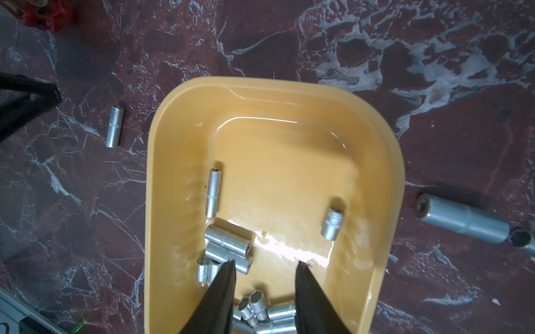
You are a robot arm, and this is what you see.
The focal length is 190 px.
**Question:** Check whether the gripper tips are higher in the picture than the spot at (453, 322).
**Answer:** yes

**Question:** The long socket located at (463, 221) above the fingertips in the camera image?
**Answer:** yes

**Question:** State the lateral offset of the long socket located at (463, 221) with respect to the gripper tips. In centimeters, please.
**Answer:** right by 13.8

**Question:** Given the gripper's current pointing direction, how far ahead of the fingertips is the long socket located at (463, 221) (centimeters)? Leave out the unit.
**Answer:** 3.8

